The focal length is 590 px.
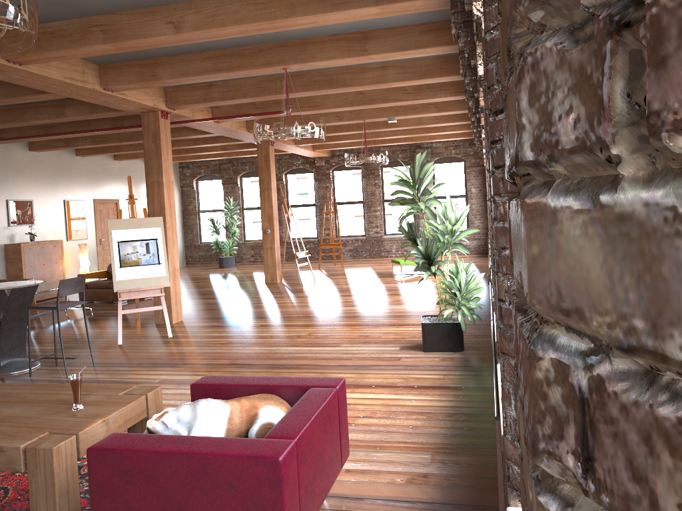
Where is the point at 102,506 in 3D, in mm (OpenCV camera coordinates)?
(-991, 1156, 2448)

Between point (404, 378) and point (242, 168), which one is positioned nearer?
point (404, 378)

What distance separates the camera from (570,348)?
0.90 ft

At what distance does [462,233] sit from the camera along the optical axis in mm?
5850

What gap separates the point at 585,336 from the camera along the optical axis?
0.27 metres

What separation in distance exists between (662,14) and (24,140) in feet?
40.5

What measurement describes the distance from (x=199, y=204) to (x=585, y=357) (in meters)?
19.0

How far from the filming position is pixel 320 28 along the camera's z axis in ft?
19.8

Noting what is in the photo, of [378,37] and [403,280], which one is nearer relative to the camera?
[378,37]

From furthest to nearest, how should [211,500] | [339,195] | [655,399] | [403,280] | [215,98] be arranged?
[339,195]
[403,280]
[215,98]
[211,500]
[655,399]

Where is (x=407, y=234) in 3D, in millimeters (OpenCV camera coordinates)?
(709, 67, 6249)

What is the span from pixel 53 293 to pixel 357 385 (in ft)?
31.4

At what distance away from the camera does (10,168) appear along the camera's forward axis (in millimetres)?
11940

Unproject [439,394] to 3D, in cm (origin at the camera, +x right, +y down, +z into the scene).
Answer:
(79, 134, 474)

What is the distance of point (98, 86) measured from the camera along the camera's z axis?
695 cm

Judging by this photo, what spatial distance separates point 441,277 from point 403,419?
6.52 ft

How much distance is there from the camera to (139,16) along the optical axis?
5.19 m

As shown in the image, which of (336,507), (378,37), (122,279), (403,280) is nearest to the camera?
(336,507)

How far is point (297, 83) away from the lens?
7.92 metres

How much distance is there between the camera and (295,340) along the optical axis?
6998mm

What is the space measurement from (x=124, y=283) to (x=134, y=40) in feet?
11.2

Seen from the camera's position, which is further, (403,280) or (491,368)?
(403,280)

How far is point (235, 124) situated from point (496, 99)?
9.49 metres
